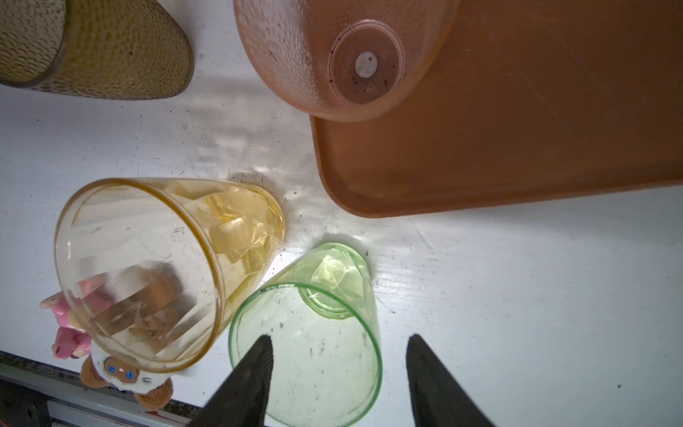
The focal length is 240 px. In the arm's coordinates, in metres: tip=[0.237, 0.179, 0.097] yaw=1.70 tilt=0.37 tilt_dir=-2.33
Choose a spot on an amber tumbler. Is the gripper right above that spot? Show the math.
Amber tumbler: pixel (110, 49)
Spot straight below the gripper: (364, 263)
Gap right in the picture ≈ -0.115 m
Gap up in the picture ≈ 0.116 m
Picture right, in the arm's axes = (cos(yaw), sin(yaw)) = (cos(1.70), sin(1.70)) = (-0.129, 0.992)
Picture up, in the arm's axes = (-sin(yaw), cos(yaw)) = (-0.992, -0.129)
Move = gap right · picture right + gap up · picture up = -0.115 · (-0.129, 0.992) + 0.116 · (-0.992, -0.129) = (-0.100, -0.129) m
New position = tip + move = (0.237, 0.179) + (-0.100, -0.129) = (0.137, 0.050) m
Length of the move = √((-0.100)² + (-0.129)²) = 0.163 m
Lined up (within 0.02 m)? 0.163 ≥ 0.02, so no
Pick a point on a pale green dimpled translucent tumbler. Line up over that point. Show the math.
Pale green dimpled translucent tumbler: pixel (314, 307)
Spot straight below the gripper: (364, 263)
Gap right in the picture ≈ -0.039 m
Gap up in the picture ≈ -0.038 m
Picture right, in the arm's axes = (cos(yaw), sin(yaw)) = (cos(1.70), sin(1.70)) = (-0.129, 0.992)
Picture up, in the arm's axes = (-sin(yaw), cos(yaw)) = (-0.992, -0.129)
Move = gap right · picture right + gap up · picture up = -0.039 · (-0.129, 0.992) + (-0.038) · (-0.992, -0.129) = (0.043, -0.034) m
New position = tip + move = (0.237, 0.179) + (0.043, -0.034) = (0.280, 0.145) m
Length of the move = √(0.043² + (-0.034)²) = 0.055 m
Lined up before moving (within 0.02 m)? 0.055 ≥ 0.02, so no
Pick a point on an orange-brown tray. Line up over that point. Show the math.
Orange-brown tray: pixel (541, 111)
Spot straight below the gripper: (364, 263)
Gap right in the picture ≈ 0.099 m
Gap up in the picture ≈ 0.093 m
Picture right, in the arm's axes = (cos(yaw), sin(yaw)) = (cos(1.70), sin(1.70)) = (-0.129, 0.992)
Picture up, in the arm's axes = (-sin(yaw), cos(yaw)) = (-0.992, -0.129)
Move = gap right · picture right + gap up · picture up = 0.099 · (-0.129, 0.992) + 0.093 · (-0.992, -0.129) = (-0.105, 0.086) m
New position = tip + move = (0.237, 0.179) + (-0.105, 0.086) = (0.132, 0.265) m
Length of the move = √((-0.105)² + 0.086²) = 0.136 m
Lined up before moving (within 0.02 m)? 0.136 ≥ 0.02, so no
